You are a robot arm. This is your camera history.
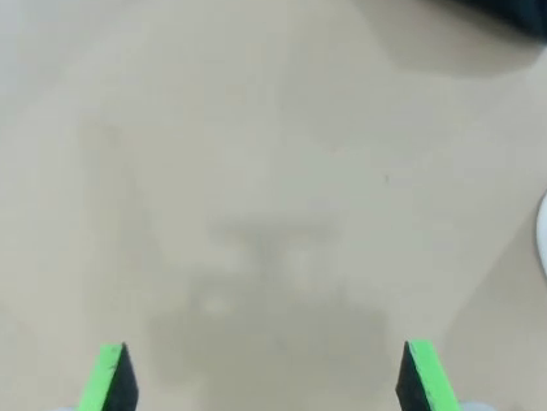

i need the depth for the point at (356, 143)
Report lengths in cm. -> 32.4 cm
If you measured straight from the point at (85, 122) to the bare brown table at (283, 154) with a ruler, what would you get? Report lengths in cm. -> 14.7 cm
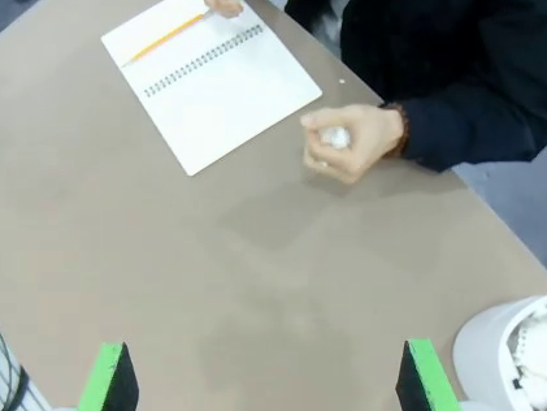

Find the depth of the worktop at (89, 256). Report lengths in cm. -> 57.1 cm
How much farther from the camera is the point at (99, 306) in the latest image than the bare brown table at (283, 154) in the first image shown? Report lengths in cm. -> 23.0 cm
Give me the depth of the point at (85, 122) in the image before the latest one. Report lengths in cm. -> 32.5 cm
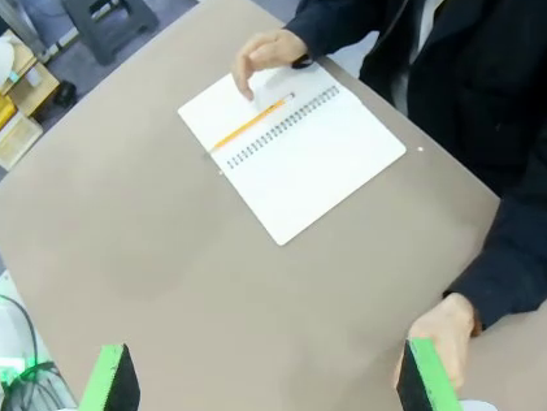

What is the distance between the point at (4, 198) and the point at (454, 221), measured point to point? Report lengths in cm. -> 71.7 cm
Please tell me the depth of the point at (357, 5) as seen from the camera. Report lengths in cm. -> 67.8 cm
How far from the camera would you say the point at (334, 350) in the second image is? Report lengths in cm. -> 53.4 cm
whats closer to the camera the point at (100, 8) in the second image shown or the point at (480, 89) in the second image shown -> the point at (480, 89) in the second image shown
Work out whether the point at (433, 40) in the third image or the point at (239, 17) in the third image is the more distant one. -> the point at (239, 17) in the third image
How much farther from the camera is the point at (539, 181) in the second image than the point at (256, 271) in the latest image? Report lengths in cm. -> 95.2 cm
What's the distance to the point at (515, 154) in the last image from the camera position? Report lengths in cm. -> 60.7 cm
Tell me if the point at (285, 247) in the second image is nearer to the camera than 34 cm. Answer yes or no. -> no
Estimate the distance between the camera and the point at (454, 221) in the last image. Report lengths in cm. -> 55.1 cm
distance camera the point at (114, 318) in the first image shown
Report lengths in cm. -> 31.0 cm
